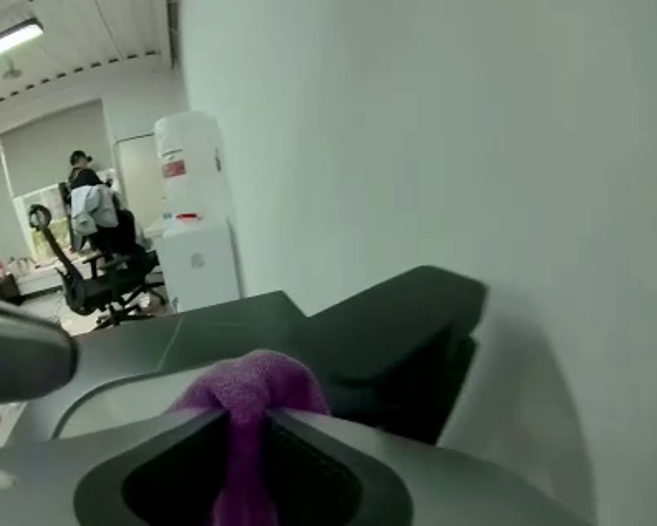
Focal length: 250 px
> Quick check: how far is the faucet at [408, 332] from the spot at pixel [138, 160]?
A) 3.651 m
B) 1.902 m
A
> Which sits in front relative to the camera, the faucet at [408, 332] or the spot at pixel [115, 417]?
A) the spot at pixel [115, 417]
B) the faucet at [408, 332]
B
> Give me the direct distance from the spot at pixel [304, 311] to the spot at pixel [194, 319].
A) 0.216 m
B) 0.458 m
A
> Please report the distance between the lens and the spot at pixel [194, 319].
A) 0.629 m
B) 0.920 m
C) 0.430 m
C
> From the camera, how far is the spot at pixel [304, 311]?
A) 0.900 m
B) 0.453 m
B
